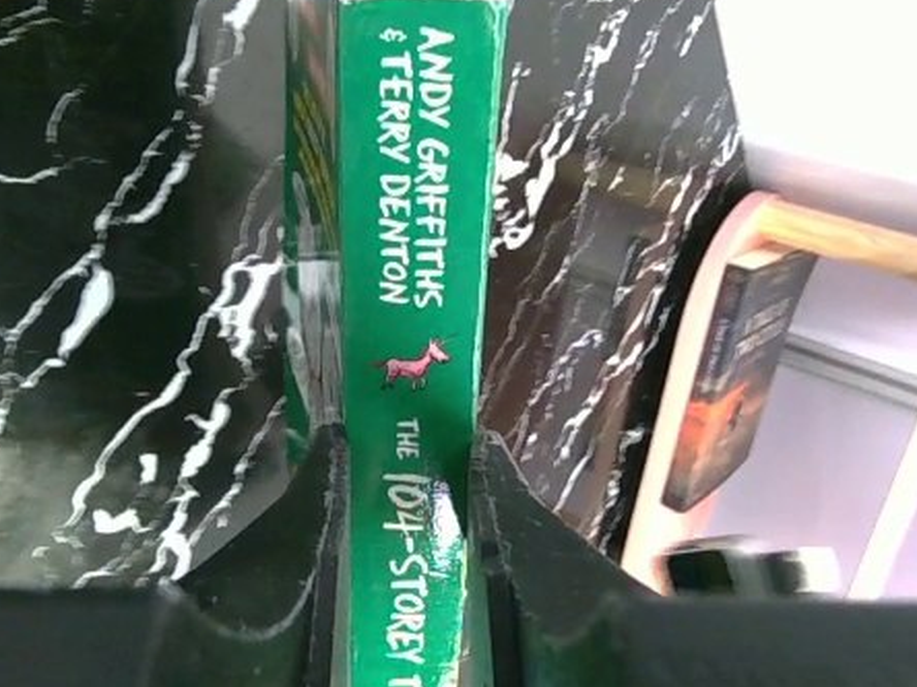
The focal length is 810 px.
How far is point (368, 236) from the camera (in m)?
0.12
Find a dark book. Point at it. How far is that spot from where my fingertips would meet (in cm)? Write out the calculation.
Where the fingertips would meet: at (422, 444), depth ≈ 14.9 cm
Dark book: at (767, 279), depth ≈ 60.8 cm
Forward = object depth − fingertip depth = 60.8 − 14.9 = 45.9 cm
Right of the fingertips ≈ 25.5 cm
Down from the fingertips ≈ -6.5 cm
Straight-line distance = √(forward² + right² + down²) = √(45.9² + 25.5² + (-6.5)²) = 52.9 cm
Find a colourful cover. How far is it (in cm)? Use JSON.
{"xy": [395, 31], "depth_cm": 10.3}
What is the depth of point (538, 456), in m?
0.51
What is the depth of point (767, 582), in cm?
34.3
